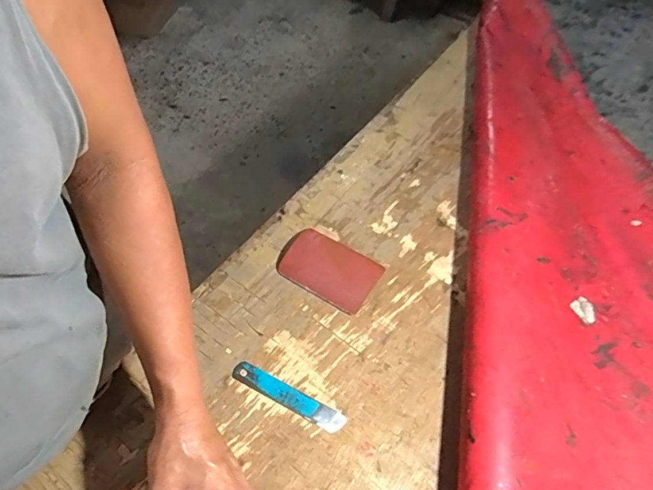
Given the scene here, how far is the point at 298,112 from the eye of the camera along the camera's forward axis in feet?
6.771

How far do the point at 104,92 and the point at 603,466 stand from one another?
0.574 metres

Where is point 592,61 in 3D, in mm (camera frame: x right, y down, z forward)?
(482, -335, 962)

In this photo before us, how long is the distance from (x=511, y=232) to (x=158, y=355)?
1.513 ft

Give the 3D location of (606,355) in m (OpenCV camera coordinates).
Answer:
(0.319, 0.132, 0.573)

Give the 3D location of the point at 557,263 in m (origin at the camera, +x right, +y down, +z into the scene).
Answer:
(0.288, 0.027, 0.630)

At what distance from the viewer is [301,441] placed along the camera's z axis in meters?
0.461

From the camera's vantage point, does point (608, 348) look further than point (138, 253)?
Yes

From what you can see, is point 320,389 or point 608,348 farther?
point 608,348

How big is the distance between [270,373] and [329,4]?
242.8 cm

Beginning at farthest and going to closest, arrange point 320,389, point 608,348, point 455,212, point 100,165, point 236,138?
point 236,138 → point 455,212 → point 608,348 → point 320,389 → point 100,165

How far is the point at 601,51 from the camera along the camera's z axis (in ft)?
3.211

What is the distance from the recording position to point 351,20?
8.220ft

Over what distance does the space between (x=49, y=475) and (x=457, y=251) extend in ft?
1.813

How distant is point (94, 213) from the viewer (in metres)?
0.332

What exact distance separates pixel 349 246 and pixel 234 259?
0.508 feet

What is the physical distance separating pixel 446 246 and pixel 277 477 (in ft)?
1.236

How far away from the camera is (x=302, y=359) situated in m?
0.516

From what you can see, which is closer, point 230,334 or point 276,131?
point 230,334

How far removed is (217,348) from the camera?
50.5 centimetres

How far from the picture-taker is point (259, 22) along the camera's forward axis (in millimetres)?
2333

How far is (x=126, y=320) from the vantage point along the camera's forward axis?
34.9 cm

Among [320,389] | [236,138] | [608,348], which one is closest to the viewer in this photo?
[320,389]
